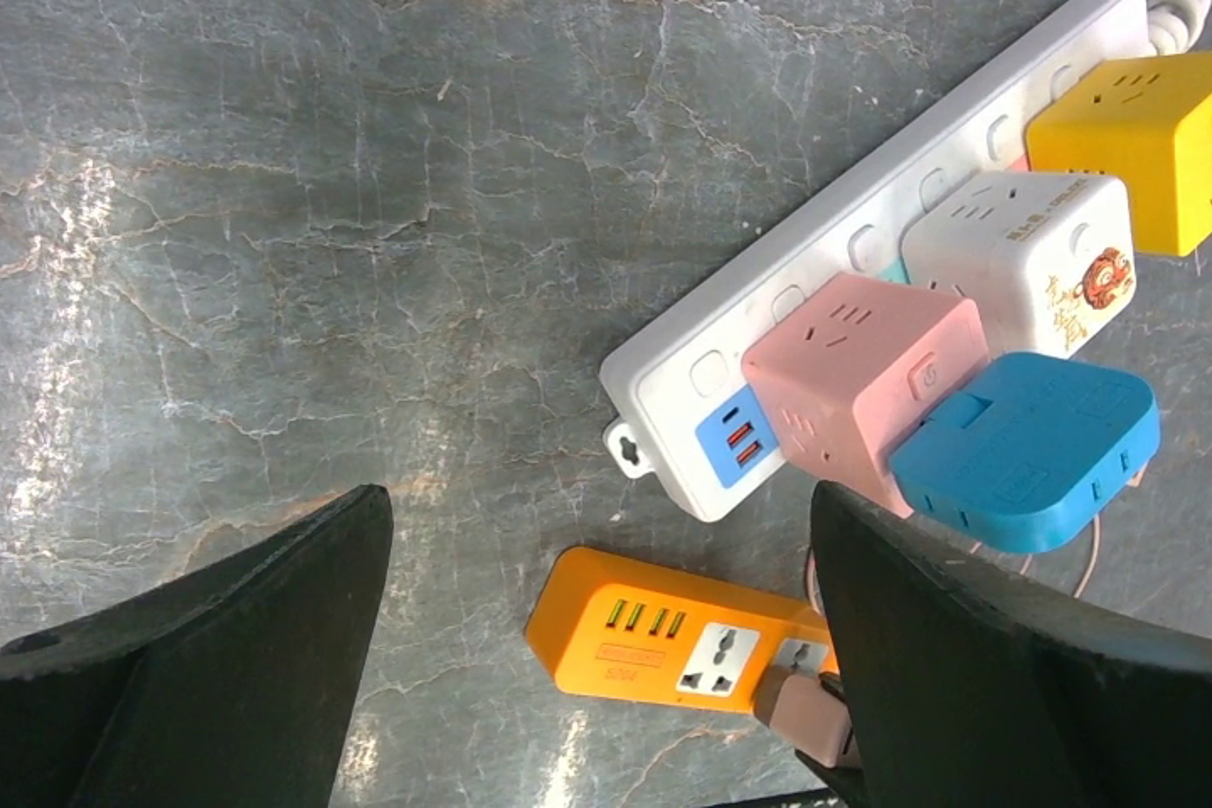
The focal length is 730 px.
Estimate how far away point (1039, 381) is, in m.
0.225
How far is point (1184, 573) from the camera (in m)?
0.593
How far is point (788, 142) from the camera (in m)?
0.293
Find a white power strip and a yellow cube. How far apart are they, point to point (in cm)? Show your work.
White power strip: pixel (672, 379), depth ≈ 26.2 cm
Yellow cube: pixel (1158, 122), depth ≈ 26.7 cm
Gap across the image ≈ 20.5 cm
Depth gap = 26.7 - 26.2 = 0.5 cm
Total distance = sqrt(gap across the image^2 + depth gap^2) = sqrt(20.5^2 + 0.5^2) = 20.5 cm
